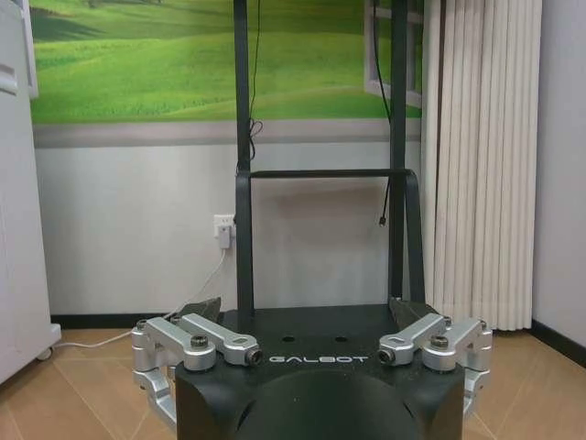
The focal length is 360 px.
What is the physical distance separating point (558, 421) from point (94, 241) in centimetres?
149.8

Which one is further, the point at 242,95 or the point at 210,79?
the point at 210,79

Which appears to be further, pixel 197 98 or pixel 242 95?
pixel 197 98

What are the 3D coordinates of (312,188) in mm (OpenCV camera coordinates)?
(90, -123, 1325)

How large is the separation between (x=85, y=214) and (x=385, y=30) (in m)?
1.28

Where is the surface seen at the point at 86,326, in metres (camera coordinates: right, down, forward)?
(-0.774, 0.404, 1.364)

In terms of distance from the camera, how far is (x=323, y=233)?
1.35m

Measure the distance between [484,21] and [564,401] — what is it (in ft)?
3.68

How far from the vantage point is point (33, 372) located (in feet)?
3.47

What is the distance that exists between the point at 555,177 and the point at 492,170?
190 millimetres

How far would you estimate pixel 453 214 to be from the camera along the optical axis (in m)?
1.19

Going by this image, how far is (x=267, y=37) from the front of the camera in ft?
4.12

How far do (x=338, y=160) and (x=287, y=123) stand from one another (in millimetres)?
228

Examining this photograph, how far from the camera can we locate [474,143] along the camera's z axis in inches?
46.29

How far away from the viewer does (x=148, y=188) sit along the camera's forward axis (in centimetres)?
131.3

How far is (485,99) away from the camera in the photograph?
1.16 metres

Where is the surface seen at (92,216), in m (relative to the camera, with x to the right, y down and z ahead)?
(-0.724, -0.018, 1.321)

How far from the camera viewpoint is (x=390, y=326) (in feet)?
3.75

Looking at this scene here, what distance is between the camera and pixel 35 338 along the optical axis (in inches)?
40.79

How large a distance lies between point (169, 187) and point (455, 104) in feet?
3.36

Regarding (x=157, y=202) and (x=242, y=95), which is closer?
(x=242, y=95)
